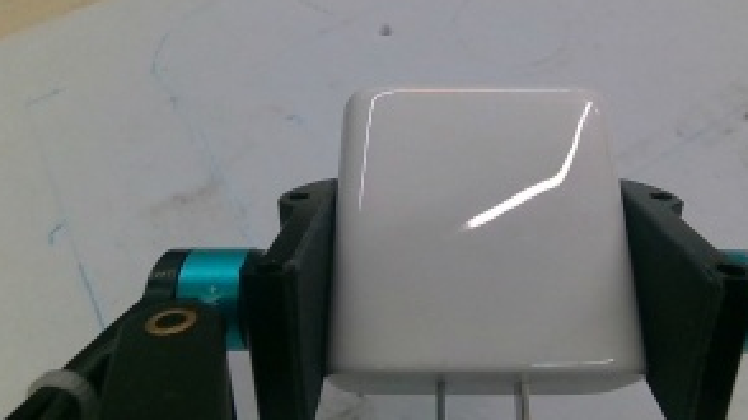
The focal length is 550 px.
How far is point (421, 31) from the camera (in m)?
0.240
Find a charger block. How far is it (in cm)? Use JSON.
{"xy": [482, 296], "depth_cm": 7.6}
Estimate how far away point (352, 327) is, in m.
0.076
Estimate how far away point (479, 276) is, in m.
0.077
